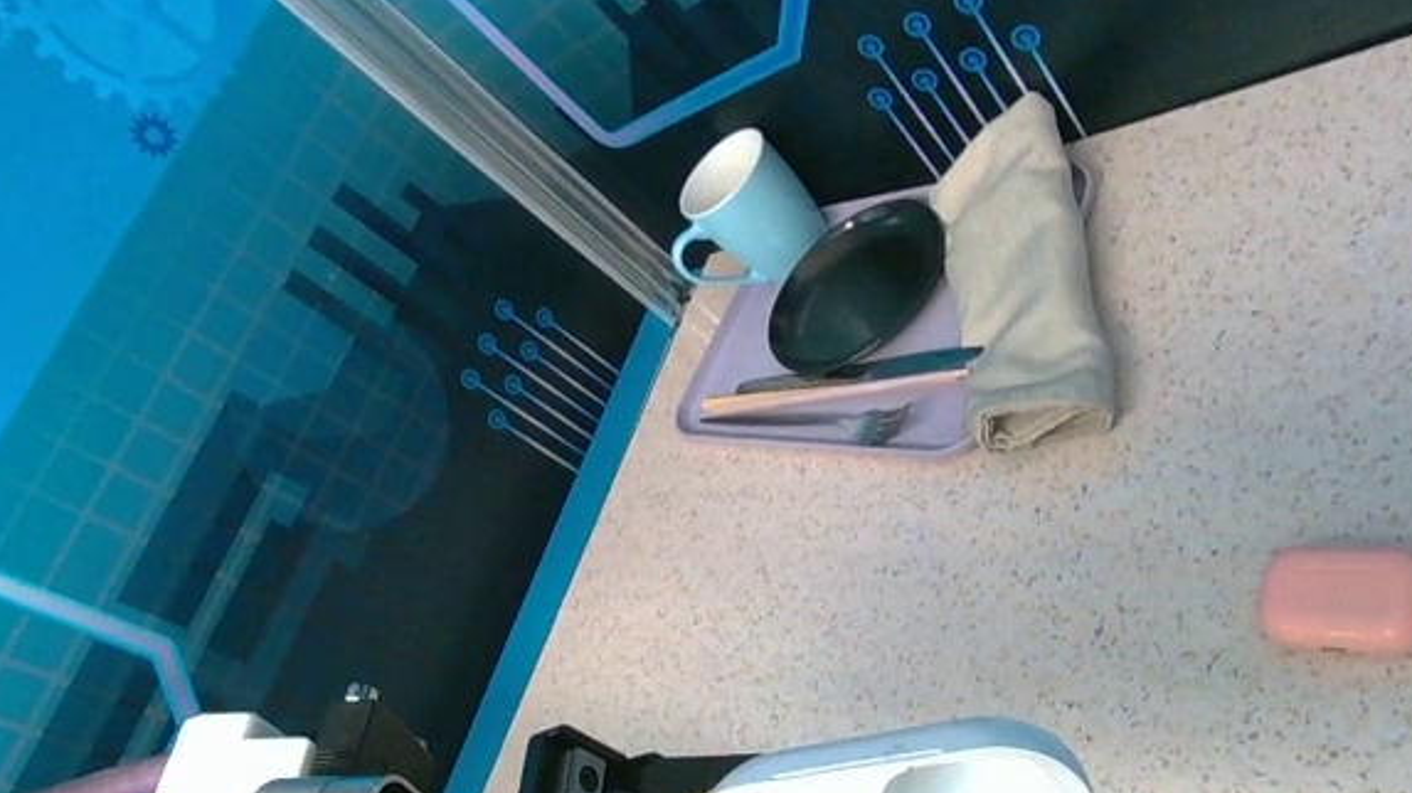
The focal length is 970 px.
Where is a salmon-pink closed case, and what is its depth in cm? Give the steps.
Position in the image: (1349, 597)
Edge pixels: (1349, 547), (1349, 651)
Size in pixels = 651 - 547 = 104 px
True size: about 4.2 cm
Depth = focal length * true size / size in pixels = 970 * 4.2 / 104 = 39.2 cm
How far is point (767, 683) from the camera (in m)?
0.608
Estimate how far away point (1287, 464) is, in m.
0.442
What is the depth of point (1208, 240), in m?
0.530
